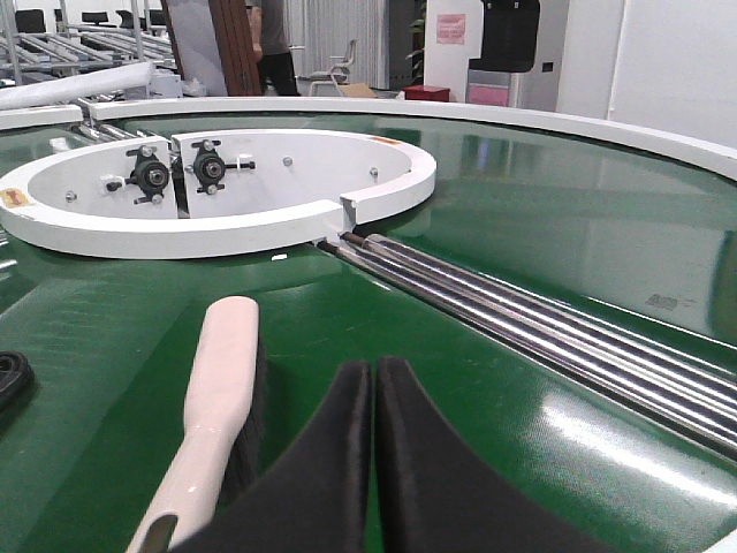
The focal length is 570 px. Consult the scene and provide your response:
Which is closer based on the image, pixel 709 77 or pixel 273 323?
pixel 273 323

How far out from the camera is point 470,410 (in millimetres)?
392

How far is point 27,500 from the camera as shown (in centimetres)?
31.9

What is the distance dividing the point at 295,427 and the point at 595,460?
18.9 cm

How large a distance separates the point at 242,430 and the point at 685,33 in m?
3.383

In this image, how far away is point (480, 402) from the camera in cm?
40.0

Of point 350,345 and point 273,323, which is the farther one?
point 273,323

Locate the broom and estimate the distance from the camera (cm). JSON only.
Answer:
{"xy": [220, 393], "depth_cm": 31.5}

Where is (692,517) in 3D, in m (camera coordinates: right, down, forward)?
(0.173, 0.140, 0.308)

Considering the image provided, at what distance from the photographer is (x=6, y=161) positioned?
1.051m

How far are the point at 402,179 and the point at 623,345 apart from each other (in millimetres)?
415

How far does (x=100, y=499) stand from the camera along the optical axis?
320 millimetres

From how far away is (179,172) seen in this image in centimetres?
108.4

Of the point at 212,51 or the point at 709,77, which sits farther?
the point at 709,77

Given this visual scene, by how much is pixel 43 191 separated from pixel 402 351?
2.069 feet

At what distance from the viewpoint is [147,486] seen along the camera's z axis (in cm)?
32.9

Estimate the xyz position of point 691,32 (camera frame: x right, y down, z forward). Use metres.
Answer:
(1.640, -1.147, 2.933)

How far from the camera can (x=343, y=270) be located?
61.2 cm
